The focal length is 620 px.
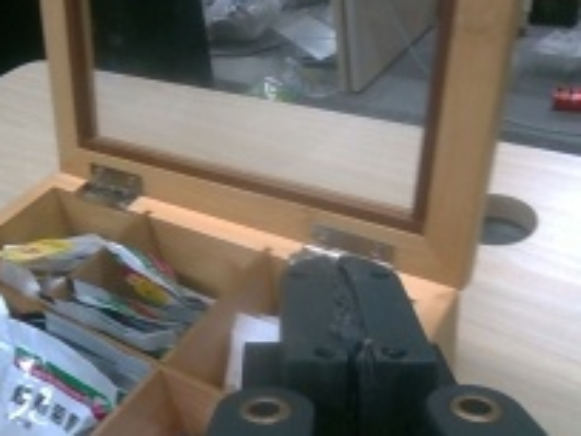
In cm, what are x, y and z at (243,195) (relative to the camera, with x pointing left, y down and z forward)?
(2.1, -1.0, 27.6)

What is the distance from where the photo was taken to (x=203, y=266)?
0.949 ft

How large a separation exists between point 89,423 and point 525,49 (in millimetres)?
2036

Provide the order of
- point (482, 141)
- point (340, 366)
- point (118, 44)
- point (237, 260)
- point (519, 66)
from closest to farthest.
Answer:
point (340, 366) < point (482, 141) < point (237, 260) < point (118, 44) < point (519, 66)

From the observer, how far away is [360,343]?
0.279 ft

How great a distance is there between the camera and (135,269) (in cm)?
26.1

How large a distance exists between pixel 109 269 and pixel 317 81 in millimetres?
123

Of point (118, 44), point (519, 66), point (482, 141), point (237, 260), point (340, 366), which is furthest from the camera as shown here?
point (519, 66)

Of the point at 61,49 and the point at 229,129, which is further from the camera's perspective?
the point at 61,49

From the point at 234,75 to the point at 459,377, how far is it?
0.176 metres

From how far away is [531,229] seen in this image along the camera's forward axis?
1.197 ft

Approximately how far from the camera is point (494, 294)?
32.7 cm

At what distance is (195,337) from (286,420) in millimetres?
168

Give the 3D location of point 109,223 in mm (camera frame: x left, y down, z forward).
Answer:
(93, 3, 315)

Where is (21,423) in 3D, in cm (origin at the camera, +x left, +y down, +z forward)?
(10.2, 7.8, 22.7)

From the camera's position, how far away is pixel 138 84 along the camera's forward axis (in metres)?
0.309

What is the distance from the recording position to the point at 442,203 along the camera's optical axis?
0.744ft

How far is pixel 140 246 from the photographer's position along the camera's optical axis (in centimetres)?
29.5

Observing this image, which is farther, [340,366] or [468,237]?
[468,237]

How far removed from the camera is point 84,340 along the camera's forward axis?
237 millimetres

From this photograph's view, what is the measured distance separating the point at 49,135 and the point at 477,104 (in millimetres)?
427

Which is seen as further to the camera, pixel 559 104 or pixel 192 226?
pixel 559 104
